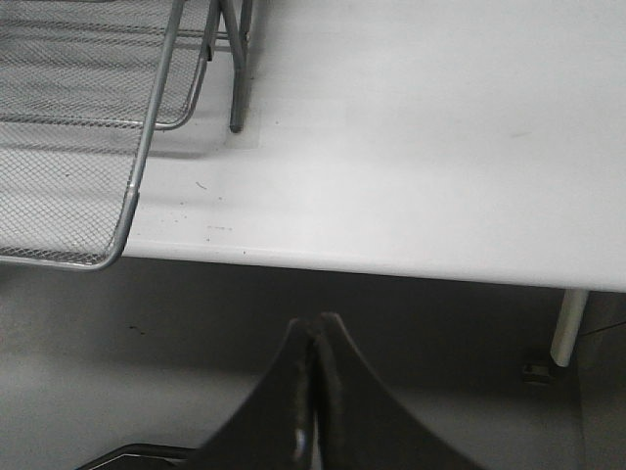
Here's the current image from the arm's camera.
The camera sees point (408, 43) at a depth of 452 mm.
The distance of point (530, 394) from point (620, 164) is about 794 mm.
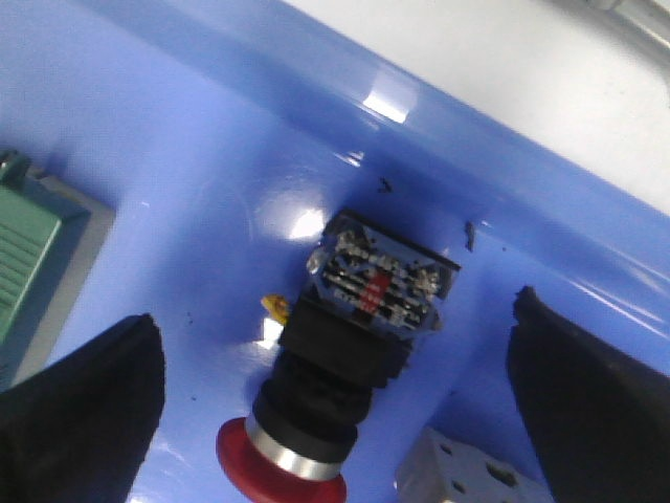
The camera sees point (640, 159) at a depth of 155 mm.
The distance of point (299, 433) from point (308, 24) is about 101 mm.
